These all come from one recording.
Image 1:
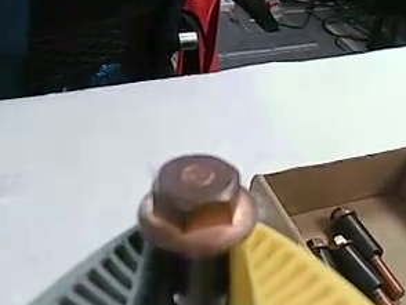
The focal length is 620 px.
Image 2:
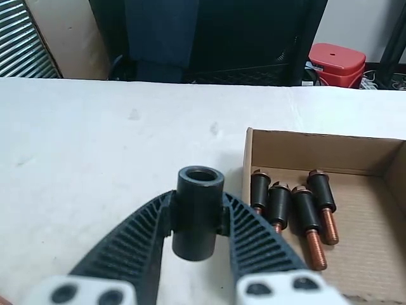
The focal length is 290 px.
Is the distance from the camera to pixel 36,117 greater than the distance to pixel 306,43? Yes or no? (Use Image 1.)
No.
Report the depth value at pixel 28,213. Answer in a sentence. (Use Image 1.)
Pixel 28,213 sits about 427 millimeters away.
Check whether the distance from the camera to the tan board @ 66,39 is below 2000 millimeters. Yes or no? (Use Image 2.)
Yes.
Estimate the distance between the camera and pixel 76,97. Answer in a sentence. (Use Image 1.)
I'd say 532 millimeters.
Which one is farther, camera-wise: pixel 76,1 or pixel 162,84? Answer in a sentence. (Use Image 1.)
Pixel 76,1 lies farther out.
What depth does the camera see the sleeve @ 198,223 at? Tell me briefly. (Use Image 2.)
126 millimeters.
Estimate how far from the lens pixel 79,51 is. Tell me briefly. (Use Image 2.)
Somewhere near 1318 millimeters.
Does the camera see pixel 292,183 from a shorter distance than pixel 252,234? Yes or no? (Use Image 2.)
No.
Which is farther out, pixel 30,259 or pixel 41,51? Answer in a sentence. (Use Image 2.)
That would be pixel 41,51.
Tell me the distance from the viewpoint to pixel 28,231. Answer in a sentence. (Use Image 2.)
It's roughly 249 millimeters from the lens.
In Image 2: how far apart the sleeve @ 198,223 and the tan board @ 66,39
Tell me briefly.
Best guess: 1348 millimeters.
